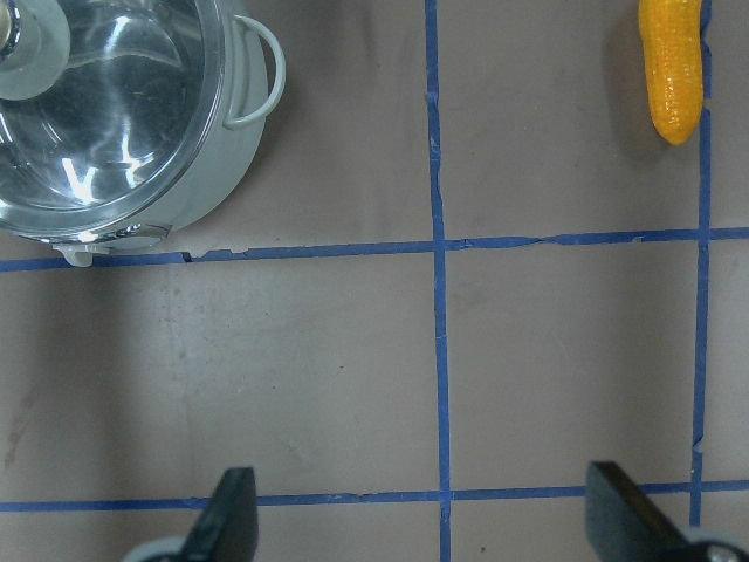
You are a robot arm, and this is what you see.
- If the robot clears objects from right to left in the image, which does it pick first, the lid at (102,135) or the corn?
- The corn
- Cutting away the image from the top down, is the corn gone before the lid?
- Yes
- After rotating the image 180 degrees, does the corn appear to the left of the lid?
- Yes
